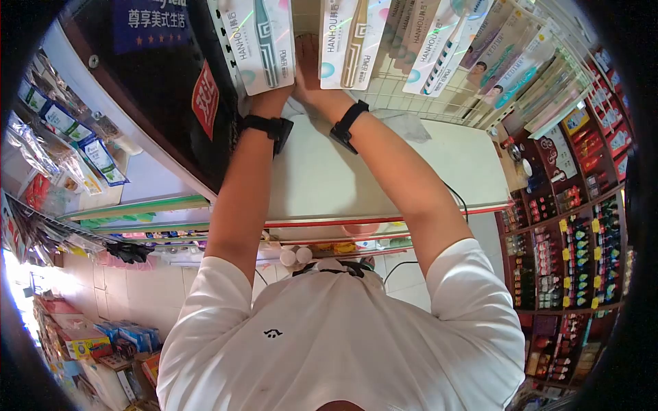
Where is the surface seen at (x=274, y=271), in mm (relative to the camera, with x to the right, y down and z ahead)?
(-349, 533, 1459)

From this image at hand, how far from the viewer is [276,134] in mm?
340

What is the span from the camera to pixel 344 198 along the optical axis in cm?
44.7

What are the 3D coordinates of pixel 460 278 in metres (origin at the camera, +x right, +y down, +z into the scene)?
(0.166, 0.094, 0.199)

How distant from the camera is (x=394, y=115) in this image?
0.53 m

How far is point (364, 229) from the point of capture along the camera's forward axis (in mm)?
674

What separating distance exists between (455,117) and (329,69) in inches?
24.67

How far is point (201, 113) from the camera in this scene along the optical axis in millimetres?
269

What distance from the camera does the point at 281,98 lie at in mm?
314

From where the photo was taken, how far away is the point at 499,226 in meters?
1.59

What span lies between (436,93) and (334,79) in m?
0.17

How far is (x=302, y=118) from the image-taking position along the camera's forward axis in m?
0.51

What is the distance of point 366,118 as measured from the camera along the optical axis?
0.30m

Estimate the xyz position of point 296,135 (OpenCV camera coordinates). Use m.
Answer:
(-0.063, -0.155, 0.497)

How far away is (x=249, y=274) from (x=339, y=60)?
32.0 centimetres

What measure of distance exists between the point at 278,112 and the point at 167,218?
54.3 cm
